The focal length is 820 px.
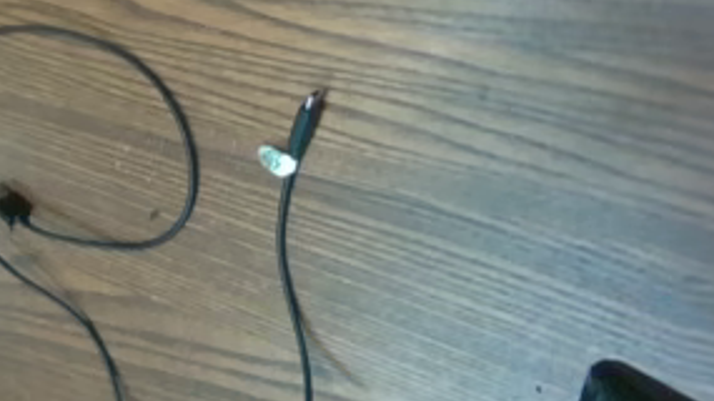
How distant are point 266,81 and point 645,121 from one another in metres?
0.151

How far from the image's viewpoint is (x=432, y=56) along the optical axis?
33.4cm

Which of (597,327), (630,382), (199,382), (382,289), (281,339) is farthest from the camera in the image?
(199,382)

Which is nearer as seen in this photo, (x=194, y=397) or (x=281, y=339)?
(x=281, y=339)

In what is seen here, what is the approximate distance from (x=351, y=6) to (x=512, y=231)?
110 mm

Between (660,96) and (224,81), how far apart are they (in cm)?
17.8

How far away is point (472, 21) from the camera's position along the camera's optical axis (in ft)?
1.063

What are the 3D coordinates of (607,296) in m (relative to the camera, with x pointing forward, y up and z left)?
(0.336, -0.034, -0.090)

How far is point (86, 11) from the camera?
39.2cm

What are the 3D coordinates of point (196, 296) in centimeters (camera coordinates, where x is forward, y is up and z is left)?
(41.4, -4.9, 8.2)

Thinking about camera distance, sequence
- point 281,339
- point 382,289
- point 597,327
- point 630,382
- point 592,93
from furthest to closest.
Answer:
point 281,339, point 382,289, point 597,327, point 592,93, point 630,382

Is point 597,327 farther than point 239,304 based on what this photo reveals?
No

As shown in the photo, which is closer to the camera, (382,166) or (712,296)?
(712,296)

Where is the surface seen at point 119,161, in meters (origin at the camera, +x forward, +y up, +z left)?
(0.410, 0.019, 0.123)

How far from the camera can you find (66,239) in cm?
43.9

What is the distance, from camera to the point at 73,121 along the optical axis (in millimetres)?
414

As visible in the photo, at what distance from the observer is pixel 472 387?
1.210 ft

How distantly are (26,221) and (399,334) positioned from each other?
0.726 feet

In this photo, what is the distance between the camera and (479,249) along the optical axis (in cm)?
35.0

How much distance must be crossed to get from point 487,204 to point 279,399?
0.483ft

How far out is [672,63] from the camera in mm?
304

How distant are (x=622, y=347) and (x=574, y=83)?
0.332ft

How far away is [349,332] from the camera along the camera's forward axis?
384mm
